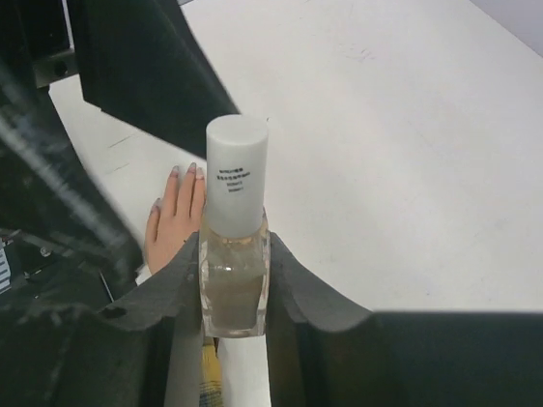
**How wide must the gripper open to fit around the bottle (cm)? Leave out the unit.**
2.0

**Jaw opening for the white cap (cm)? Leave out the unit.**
1.5

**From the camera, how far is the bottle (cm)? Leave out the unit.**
11.0

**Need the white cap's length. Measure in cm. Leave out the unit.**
3.5

